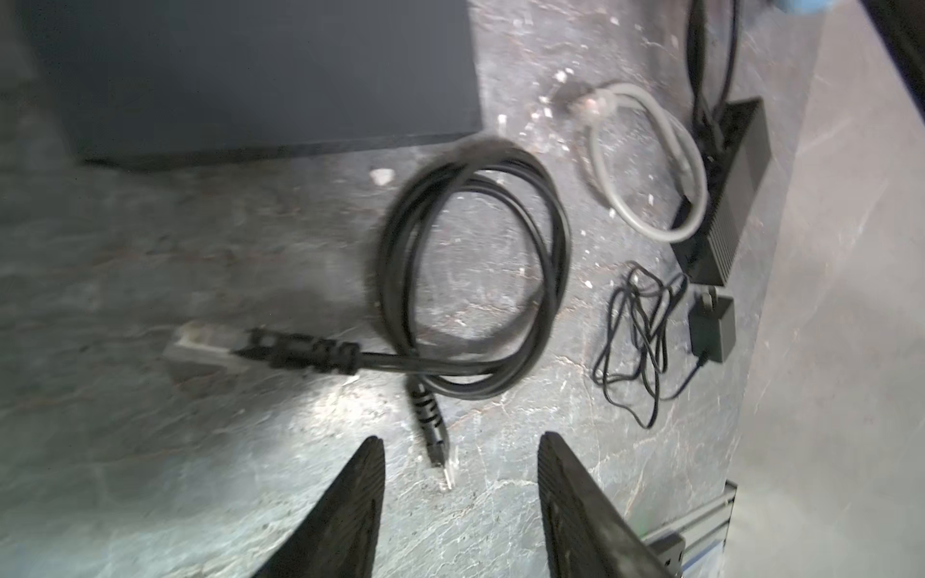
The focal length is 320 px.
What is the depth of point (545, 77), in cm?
16.7
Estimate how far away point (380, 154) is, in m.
0.122
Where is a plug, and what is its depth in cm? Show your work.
Position in the image: (711, 318)
Opposite edges: (688, 325), (734, 325)
Apparent span = 734 - 688 = 46 px
Physical span ≈ 4.2 cm
Distance = focal length × physical span / apparent span = 320 × 4.2 / 46 = 29.2 cm
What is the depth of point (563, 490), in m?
0.070
